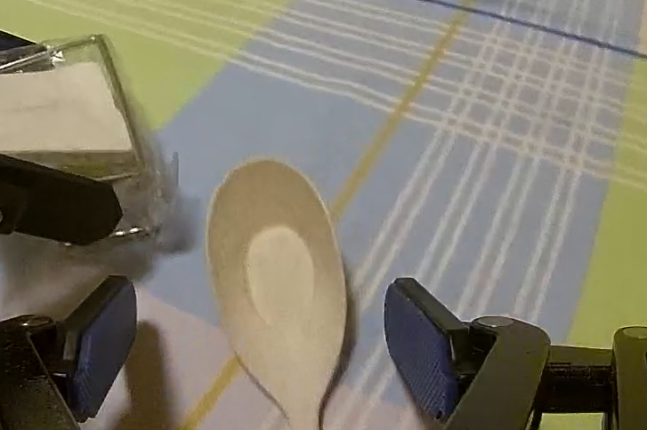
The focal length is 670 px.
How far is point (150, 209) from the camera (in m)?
0.18
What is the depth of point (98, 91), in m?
0.20
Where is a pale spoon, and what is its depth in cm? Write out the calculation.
Location: (276, 256)
Edge pixels: (223, 330), (351, 302)
Size in pixels = √((351 - 223)² + (330 - 302)²) = 131 px
True size ≈ 3.3 cm
Distance from the camera = focal length × true size / size in pixels = 670 × 3.3 / 131 = 16.9 cm
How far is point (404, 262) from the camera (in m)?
0.18
